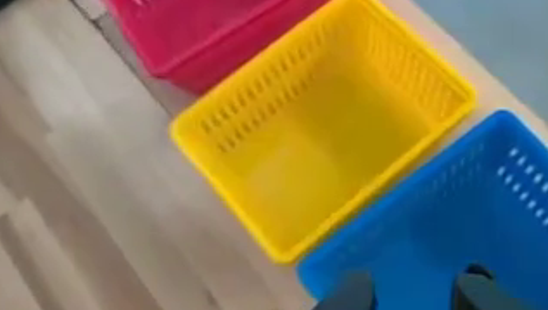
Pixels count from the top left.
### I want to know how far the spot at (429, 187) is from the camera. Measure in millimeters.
326 mm.

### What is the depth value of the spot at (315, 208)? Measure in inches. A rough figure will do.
15 in.

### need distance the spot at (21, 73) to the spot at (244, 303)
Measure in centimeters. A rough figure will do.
36 cm.

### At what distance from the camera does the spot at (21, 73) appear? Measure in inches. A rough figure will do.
26 in.

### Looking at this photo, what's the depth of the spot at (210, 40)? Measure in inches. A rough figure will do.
15 in.

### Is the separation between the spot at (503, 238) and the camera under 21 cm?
No.

